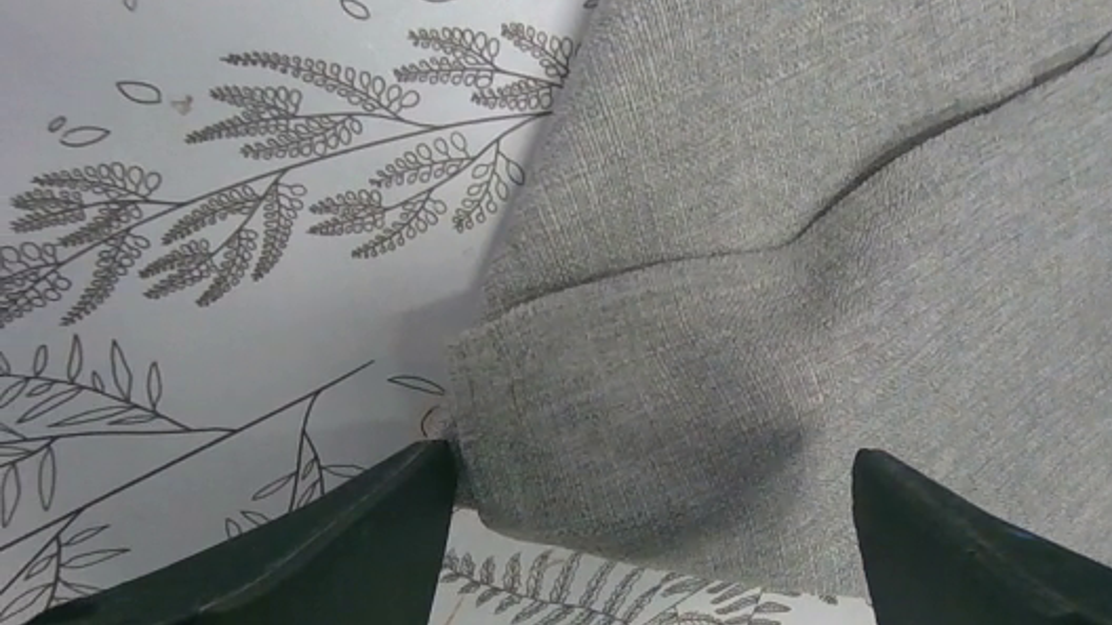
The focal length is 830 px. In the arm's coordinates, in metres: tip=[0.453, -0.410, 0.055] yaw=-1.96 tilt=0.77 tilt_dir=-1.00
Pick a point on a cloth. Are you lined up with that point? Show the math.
Cloth: at (919, 160)
Where the gripper would land, going straight down: (633, 455)
Error right in the picture ≈ 0.073 m
Error up in the picture ≈ 0.054 m
Picture right, in the arm's axes = (cos(yaw), sin(yaw)) = (cos(-1.96), sin(-1.96)) = (-0.379, -0.925)
Picture up, in the arm's axes = (-sin(yaw), cos(yaw)) = (0.925, -0.379)
Move = error right · picture right + error up · picture up = 0.073 · (-0.379, -0.925) + 0.054 · (0.925, -0.379) = (0.022, -0.088) m
New position = tip + move = (0.453, -0.410) + (0.022, -0.088) = (0.475, -0.498) m
Length of the move = √(0.022² + (-0.088)²) = 0.091 m
Lined up (within 0.02 m)? 0.091 ≥ 0.02, so no
